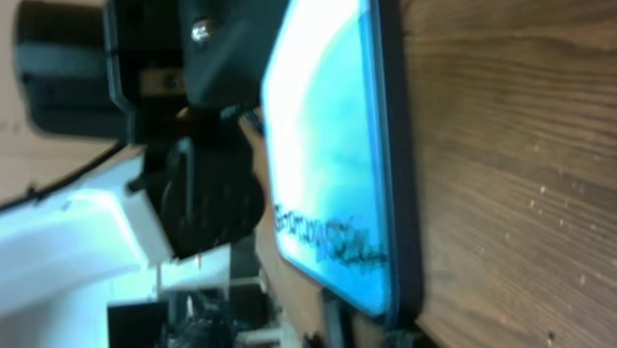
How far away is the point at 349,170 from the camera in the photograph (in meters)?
0.086

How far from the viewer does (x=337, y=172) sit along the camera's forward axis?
0.302ft

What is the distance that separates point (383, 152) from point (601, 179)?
0.556 feet

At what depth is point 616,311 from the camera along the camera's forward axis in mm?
188

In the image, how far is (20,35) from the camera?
0.677 feet

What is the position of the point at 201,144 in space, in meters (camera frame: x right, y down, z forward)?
(-0.061, -0.017, 0.247)

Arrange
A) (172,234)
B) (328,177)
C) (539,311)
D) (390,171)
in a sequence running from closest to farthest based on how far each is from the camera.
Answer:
(390,171) < (328,177) < (539,311) < (172,234)

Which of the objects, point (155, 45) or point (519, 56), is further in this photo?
point (519, 56)

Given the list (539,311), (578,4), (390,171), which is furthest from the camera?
(539,311)

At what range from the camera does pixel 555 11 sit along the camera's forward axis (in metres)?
0.216

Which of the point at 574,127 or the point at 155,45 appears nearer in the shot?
the point at 155,45

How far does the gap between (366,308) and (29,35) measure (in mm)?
213

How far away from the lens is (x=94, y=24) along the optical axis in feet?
0.708

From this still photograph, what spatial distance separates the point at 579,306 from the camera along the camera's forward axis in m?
0.205

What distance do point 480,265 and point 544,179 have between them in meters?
0.074

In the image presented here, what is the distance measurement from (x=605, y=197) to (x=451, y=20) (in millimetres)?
160

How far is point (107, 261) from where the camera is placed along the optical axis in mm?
255

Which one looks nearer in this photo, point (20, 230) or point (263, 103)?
point (263, 103)

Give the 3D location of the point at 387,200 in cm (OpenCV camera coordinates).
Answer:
(1.4, 0.5, 7.6)

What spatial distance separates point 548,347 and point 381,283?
0.644 ft

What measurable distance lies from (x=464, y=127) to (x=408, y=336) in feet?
0.762

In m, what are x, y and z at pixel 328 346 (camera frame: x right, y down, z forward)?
(0.023, 0.199, 0.498)

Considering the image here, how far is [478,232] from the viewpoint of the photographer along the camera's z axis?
27.1cm
